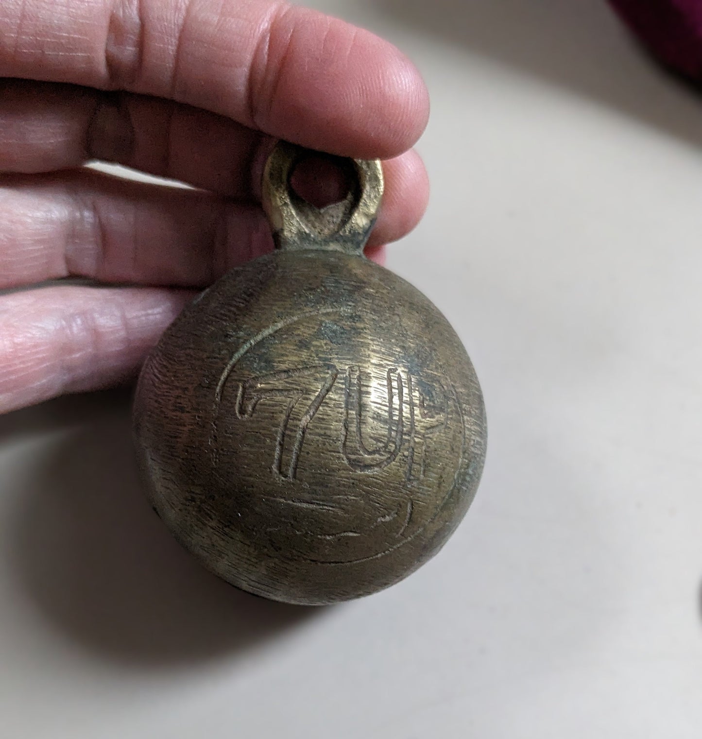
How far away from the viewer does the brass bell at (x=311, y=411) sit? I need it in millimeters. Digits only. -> 145
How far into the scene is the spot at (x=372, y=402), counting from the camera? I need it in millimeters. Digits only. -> 147
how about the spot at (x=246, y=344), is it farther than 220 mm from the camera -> no
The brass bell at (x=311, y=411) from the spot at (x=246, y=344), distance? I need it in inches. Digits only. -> 0.5
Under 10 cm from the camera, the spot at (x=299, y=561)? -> no
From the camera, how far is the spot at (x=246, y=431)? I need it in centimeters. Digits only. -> 14.6
